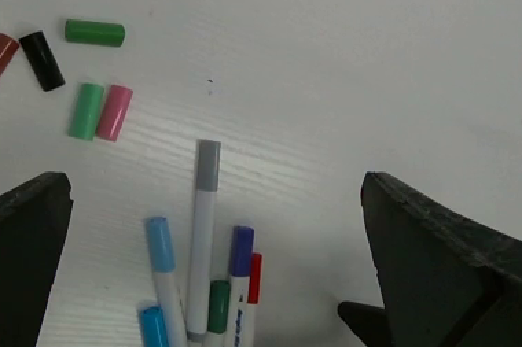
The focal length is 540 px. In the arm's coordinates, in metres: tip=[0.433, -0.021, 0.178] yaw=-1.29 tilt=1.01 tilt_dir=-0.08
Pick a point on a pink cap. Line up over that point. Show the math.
Pink cap: at (117, 95)
Going straight down, the gripper lands at: (77, 160)
Offset right in the image: about 0.020 m
Offset up in the image: about 0.036 m
Image right, in the arm's axes = (cos(yaw), sin(yaw)) = (cos(-1.29), sin(-1.29)) = (0.277, -0.961)
Image up, in the arm's axes = (-sin(yaw), cos(yaw)) = (0.961, 0.277)
Move = offset right * image right + offset up * image up = 0.020 * (0.277, -0.961) + 0.036 * (0.961, 0.277) = (0.040, -0.009) m
New position = tip + move = (0.433, -0.021) + (0.040, -0.009) = (0.473, -0.030) m
Length of the move = sqrt(0.040^2 + (-0.009)^2) = 0.041 m
Lined up to begin with (within 0.02 m)? 0.041 >= 0.02, so no
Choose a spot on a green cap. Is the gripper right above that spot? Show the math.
Green cap: at (219, 307)
Going straight down, the gripper lands at: (77, 160)
Offset right in the image: about 0.085 m
Offset up in the image: about -0.092 m
Image right, in the arm's axes = (cos(yaw), sin(yaw)) = (cos(-1.29), sin(-1.29)) = (0.277, -0.961)
Image up, in the arm's axes = (-sin(yaw), cos(yaw)) = (0.961, 0.277)
Move = offset right * image right + offset up * image up = 0.085 * (0.277, -0.961) + (-0.092) * (0.961, 0.277) = (-0.065, -0.107) m
New position = tip + move = (0.433, -0.021) + (-0.065, -0.107) = (0.368, -0.128) m
Length of the move = sqrt((-0.065)^2 + (-0.107)^2) = 0.125 m
Lined up (within 0.02 m)? 0.125 >= 0.02, so no
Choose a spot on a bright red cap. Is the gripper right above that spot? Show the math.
Bright red cap: at (254, 258)
Going straight down, the gripper lands at: (77, 160)
Offset right in the image: about 0.111 m
Offset up in the image: about -0.065 m
Image right, in the arm's axes = (cos(yaw), sin(yaw)) = (cos(-1.29), sin(-1.29)) = (0.277, -0.961)
Image up, in the arm's axes = (-sin(yaw), cos(yaw)) = (0.961, 0.277)
Move = offset right * image right + offset up * image up = 0.111 * (0.277, -0.961) + (-0.065) * (0.961, 0.277) = (-0.032, -0.125) m
New position = tip + move = (0.433, -0.021) + (-0.032, -0.125) = (0.401, -0.146) m
Length of the move = sqrt((-0.032)^2 + (-0.125)^2) = 0.129 m
Lined up (within 0.02 m)? 0.129 >= 0.02, so no
